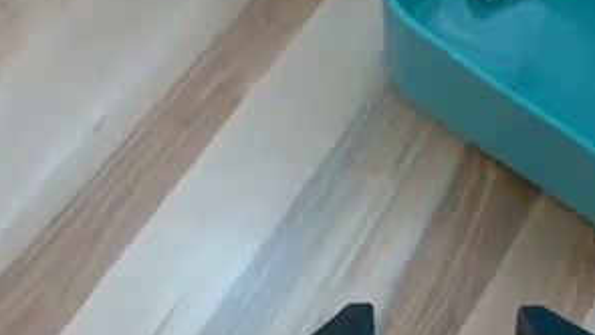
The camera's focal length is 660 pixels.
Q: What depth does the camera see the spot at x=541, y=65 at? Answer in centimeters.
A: 29.3 cm
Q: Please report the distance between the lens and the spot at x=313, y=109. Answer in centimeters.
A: 28.8 cm
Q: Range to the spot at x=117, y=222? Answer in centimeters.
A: 27.3 cm
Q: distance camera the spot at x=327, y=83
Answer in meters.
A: 0.292 m
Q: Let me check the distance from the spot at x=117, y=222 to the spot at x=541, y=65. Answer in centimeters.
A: 19.7 cm
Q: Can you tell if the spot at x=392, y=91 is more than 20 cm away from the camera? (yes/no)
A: Yes
